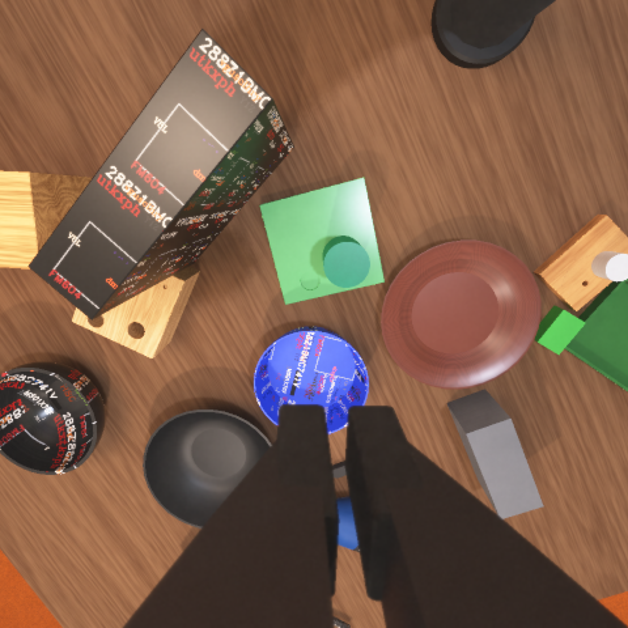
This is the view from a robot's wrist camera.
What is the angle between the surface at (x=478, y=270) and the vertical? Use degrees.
66
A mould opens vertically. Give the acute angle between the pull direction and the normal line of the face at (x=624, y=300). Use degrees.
0
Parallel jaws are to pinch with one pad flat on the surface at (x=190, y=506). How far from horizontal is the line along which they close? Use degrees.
36
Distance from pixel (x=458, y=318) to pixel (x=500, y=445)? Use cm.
14.1
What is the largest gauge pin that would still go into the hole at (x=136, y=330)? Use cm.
1.9
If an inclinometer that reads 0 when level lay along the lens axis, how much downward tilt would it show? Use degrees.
75
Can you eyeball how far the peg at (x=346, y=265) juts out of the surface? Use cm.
6.4
